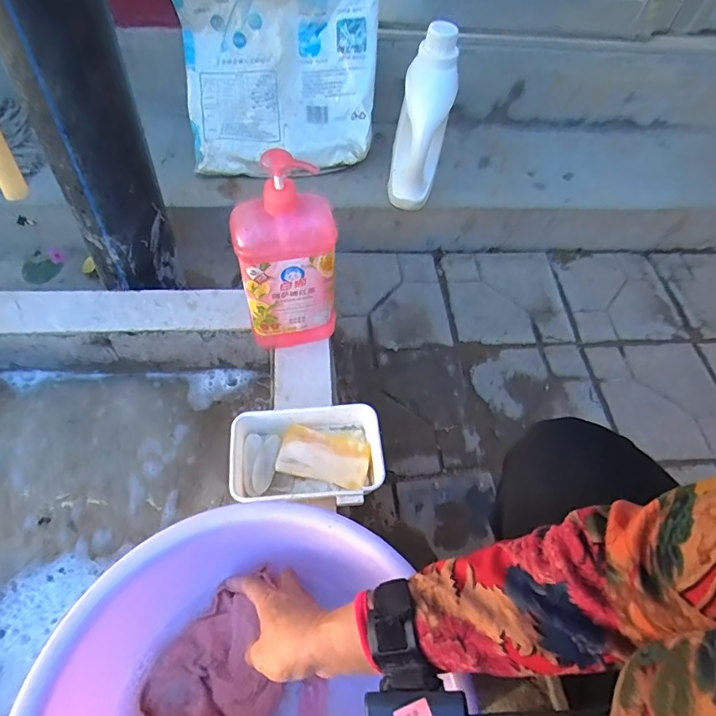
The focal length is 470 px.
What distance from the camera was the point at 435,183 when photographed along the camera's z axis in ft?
2.945

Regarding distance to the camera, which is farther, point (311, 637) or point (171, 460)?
point (171, 460)

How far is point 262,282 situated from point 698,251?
109.3 cm

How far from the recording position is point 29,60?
504 mm

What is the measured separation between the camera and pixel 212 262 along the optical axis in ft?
3.114

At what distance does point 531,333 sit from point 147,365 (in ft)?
2.332

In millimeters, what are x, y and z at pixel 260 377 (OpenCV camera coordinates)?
(-163, 33, 786)

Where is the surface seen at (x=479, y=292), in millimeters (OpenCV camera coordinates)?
(249, -135, 969)

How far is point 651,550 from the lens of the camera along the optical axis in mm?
264

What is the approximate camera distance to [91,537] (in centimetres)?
64.1

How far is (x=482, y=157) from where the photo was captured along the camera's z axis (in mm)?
1023

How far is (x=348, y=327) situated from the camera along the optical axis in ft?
2.886

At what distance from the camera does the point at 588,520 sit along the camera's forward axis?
0.306m

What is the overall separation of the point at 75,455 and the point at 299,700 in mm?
476

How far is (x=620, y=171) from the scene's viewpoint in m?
1.123

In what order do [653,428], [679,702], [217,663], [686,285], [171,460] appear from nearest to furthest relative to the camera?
[679,702] < [217,663] < [171,460] < [653,428] < [686,285]

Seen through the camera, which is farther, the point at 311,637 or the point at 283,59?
the point at 283,59

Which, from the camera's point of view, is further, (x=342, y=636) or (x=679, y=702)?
(x=342, y=636)

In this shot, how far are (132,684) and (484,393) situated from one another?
633 millimetres

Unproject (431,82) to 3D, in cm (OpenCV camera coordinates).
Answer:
(11.6, -43.6, 74.6)

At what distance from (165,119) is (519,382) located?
832mm

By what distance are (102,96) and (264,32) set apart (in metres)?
0.425

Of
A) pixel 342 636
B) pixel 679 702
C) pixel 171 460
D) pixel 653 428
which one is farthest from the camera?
pixel 653 428
